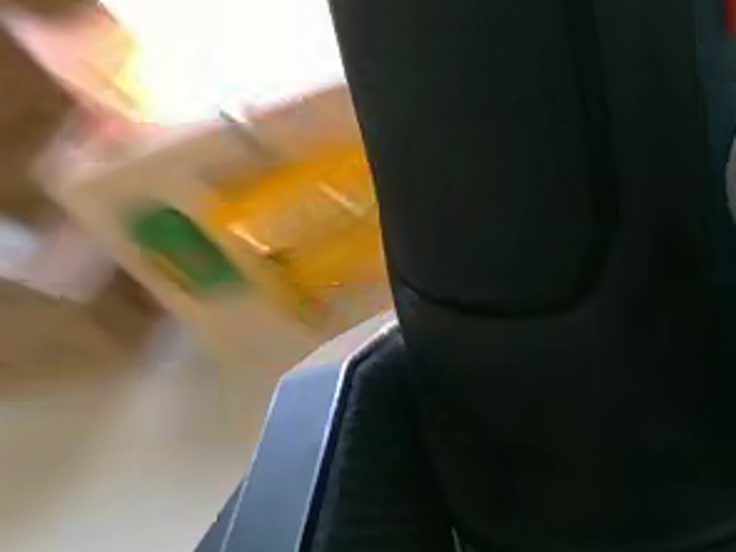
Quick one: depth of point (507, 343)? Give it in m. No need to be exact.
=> 0.07 metres
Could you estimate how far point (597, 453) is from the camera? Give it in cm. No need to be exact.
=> 7 centimetres
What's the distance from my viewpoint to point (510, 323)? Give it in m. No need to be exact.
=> 0.07 metres
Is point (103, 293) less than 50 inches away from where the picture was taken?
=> yes
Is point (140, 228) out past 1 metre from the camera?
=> no
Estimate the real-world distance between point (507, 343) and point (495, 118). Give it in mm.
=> 18 millimetres
